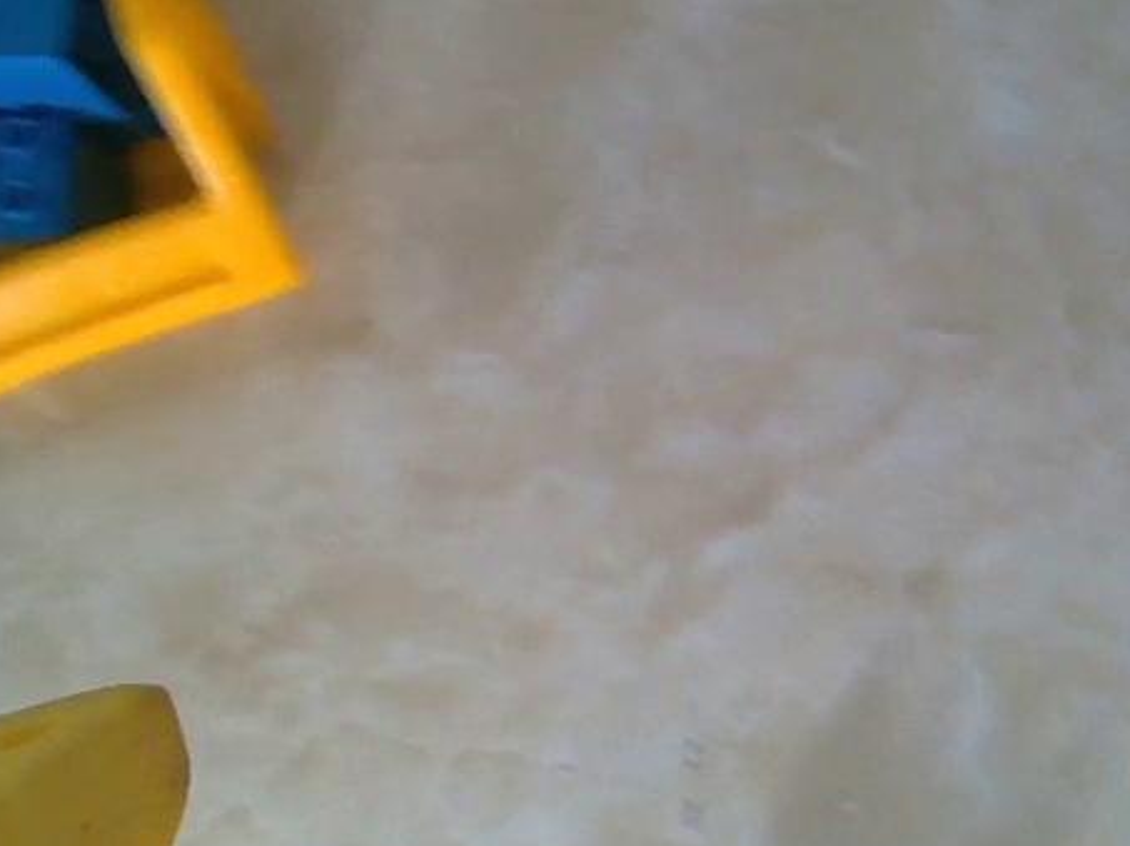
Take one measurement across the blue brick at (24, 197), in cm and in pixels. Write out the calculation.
Physical size ≈ 3.0 cm
Edge pixels: (19, 119), (27, 241)
Size in pixels = √((27 − 19)² + (241 − 119)²) = 122 px
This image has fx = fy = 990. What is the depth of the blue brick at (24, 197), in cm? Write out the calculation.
Depth = focal length × physical size ÷ size in pixels = 990 × 3.0 ÷ 122 = 24.3 cm
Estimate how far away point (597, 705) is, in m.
0.25
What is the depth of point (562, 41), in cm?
29.0
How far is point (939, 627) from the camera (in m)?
0.26
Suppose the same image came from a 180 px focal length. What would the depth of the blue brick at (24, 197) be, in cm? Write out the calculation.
Depth = focal length × physical size ÷ size in pixels = 180 × 3.0 ÷ 122 = 4.4 cm
